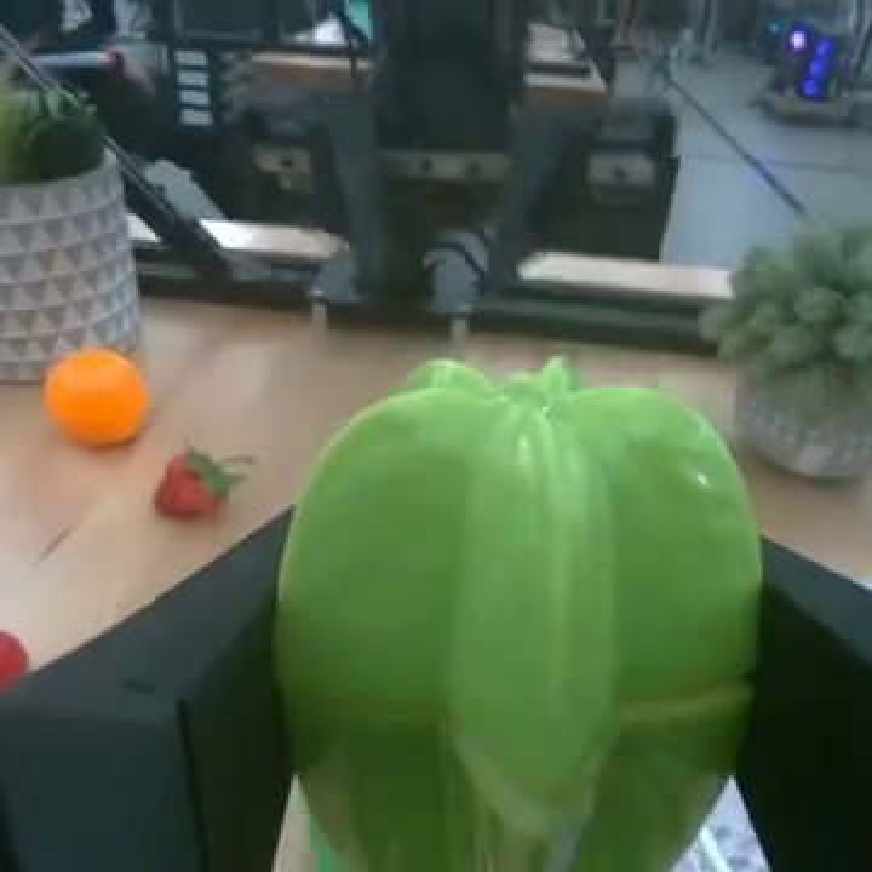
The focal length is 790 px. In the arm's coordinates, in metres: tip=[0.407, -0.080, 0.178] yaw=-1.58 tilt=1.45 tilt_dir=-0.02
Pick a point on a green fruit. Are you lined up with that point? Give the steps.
Green fruit: at (519, 565)
Spot straight below the gripper: below the picture
Gap right in the picture ≈ -0.003 m
Gap up in the picture ≈ -0.029 m, ignoring height (the point only appears above the landing spot because of the viewpoint)
Picture right, in the arm's axes = (cos(yaw), sin(yaw)) = (cos(-1.58), sin(-1.58)) = (-0.009, -1.000)
Picture up, in the arm's axes = (-sin(yaw), cos(yaw)) = (1.000, -0.009)
Move = gap right × picture right + gap up × picture up = -0.003 × (-0.009, -1.000) + (-0.029) × (1.000, -0.009) = (-0.029, 0.003) m
Target = tip + move = (0.407, -0.080) + (-0.029, 0.003) = (0.378, -0.077) m
Length of the move = √((-0.029)² + 0.003²) = 0.029 m
Lined up (within 0.02 m)? 0.029 ≥ 0.02, so no
